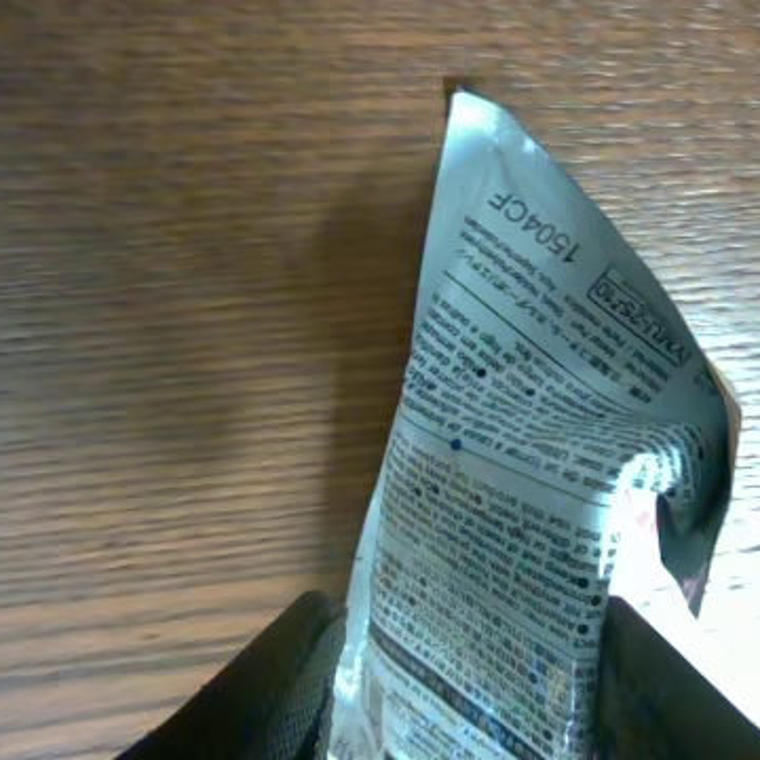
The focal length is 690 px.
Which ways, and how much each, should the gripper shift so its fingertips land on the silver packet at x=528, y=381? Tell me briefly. I'd say 0.9 centimetres right, 3.5 centimetres up and 0.6 centimetres forward.
